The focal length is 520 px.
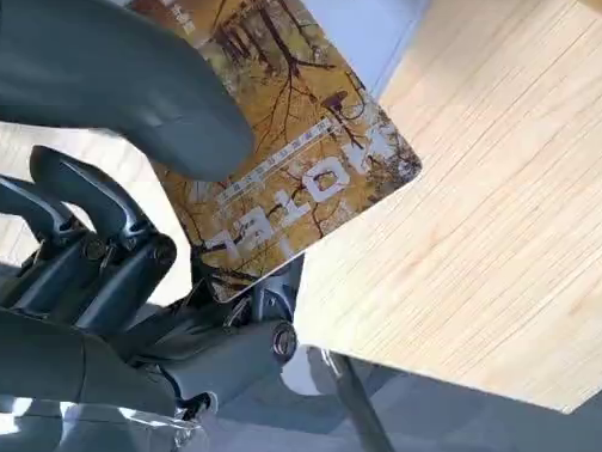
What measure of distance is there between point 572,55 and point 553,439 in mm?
856

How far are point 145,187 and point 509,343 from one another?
0.967 ft

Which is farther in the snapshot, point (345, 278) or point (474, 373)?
point (474, 373)

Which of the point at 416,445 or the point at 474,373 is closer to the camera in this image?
the point at 474,373

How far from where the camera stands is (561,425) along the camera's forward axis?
92.0cm

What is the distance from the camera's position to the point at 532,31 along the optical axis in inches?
8.83

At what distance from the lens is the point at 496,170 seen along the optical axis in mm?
267

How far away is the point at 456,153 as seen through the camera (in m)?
0.250

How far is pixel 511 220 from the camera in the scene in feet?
0.972

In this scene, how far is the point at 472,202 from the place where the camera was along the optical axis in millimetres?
275

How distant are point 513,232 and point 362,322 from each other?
98 millimetres

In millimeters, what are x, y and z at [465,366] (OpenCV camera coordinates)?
(117, 101, 386)

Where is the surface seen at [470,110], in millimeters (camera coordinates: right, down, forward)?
(74, -51, 238)

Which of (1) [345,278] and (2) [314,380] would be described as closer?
(1) [345,278]

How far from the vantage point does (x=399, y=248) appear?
27.5 centimetres

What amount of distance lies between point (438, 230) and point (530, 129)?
0.064 metres

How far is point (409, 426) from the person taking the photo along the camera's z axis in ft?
6.694
